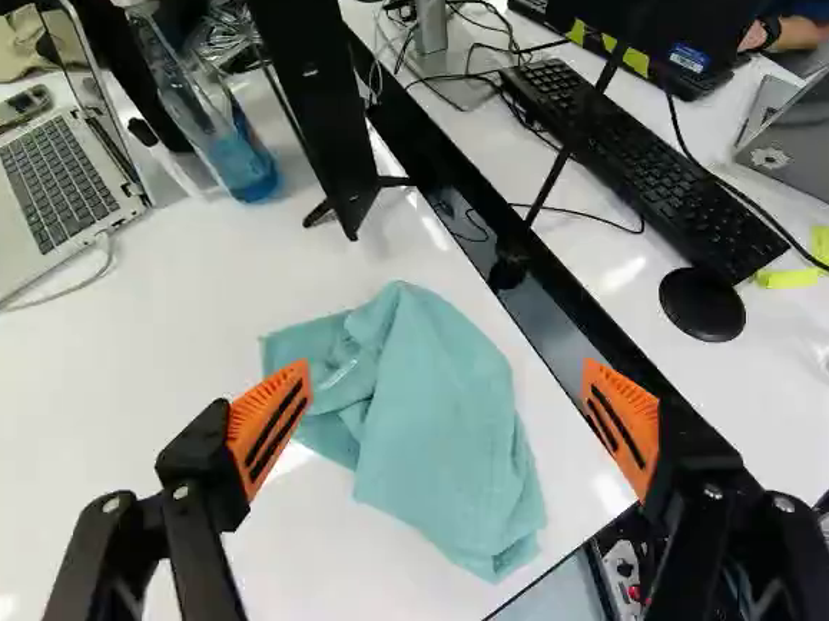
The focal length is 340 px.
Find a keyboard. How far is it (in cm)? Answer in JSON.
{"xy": [719, 235], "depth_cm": 38.8}
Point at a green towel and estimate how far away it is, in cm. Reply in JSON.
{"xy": [410, 409], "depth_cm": 30.6}
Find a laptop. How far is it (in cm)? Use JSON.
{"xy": [53, 183], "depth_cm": 45.2}
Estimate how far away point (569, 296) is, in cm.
40.8
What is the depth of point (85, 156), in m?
0.476
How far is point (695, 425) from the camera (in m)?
0.120
